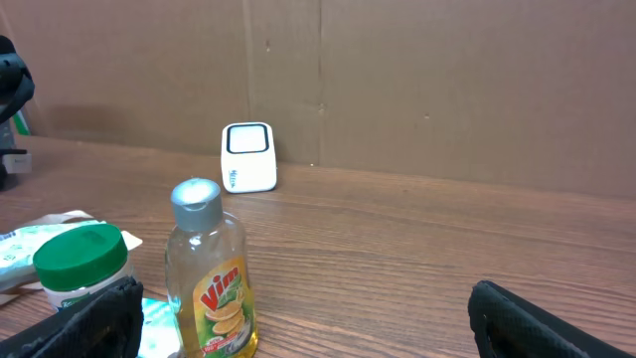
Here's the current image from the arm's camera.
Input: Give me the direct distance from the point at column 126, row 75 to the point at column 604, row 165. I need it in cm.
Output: about 92.5 centimetres
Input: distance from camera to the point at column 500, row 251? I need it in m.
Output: about 0.410 metres
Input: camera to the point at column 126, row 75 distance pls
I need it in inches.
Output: about 27.6 inches
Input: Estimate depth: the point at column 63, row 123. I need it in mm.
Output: about 813 millimetres
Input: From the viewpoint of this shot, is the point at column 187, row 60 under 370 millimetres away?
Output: no
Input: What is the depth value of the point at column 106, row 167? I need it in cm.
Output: about 65.0 centimetres
